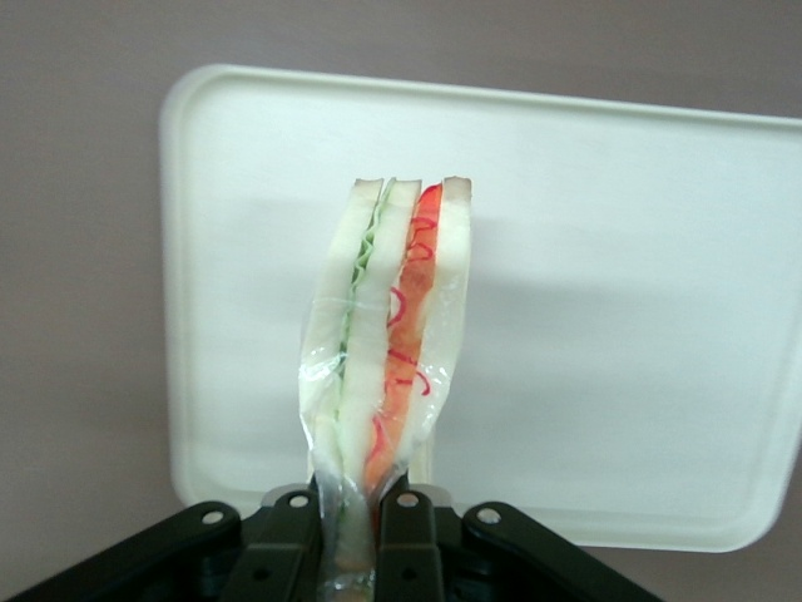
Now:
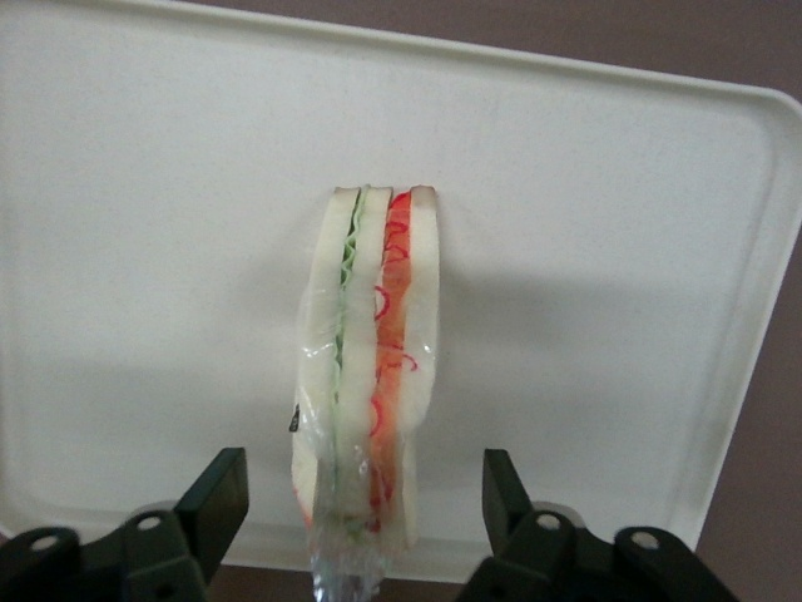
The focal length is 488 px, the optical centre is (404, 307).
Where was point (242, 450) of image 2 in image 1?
on the gripper
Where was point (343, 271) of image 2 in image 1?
moved
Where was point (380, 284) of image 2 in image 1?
moved
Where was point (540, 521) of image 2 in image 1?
on the gripper
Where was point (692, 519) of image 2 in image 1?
[772, 485]
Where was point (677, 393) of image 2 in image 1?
[756, 376]
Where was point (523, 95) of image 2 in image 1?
[628, 138]
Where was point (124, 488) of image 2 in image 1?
[295, 471]
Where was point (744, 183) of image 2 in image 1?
out of view
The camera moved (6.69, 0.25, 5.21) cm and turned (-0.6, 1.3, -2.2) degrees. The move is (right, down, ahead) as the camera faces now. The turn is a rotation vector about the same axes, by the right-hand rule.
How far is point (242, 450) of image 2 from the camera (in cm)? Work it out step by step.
In image 1: it moves with the camera, so can't triangulate
Estimated depth ≈ 15.1 cm
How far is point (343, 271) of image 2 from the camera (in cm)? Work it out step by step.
In image 1: it moved, so can't triangulate
Estimated depth ≈ 17.1 cm
